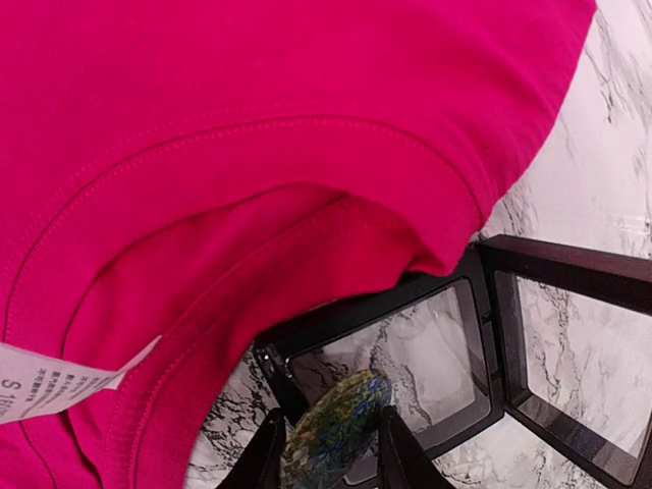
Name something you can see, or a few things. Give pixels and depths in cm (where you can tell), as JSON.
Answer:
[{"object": "mottled green-and-blue oval brooch", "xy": [341, 413], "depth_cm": 7.8}, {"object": "small white neck label", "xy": [56, 382]}]

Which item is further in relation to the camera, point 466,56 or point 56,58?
point 466,56

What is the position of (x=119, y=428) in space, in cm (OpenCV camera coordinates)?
(-6.2, 5.6, 8.1)

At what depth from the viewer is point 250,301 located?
8.4 centimetres

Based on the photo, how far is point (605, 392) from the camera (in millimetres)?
141

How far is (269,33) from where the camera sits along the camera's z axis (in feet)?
0.26

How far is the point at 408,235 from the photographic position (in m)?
0.09

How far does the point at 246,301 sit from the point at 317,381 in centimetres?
3.4

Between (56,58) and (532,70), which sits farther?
(532,70)

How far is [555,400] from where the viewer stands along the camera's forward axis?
128 millimetres

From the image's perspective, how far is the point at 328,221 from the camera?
0.277 feet

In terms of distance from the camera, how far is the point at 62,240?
0.07 meters

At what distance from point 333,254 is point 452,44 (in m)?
0.07

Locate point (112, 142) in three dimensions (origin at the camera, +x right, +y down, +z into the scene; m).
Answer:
(-0.054, -0.025, 0.073)

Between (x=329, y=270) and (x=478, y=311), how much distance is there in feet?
0.17

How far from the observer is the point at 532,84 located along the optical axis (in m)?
0.10
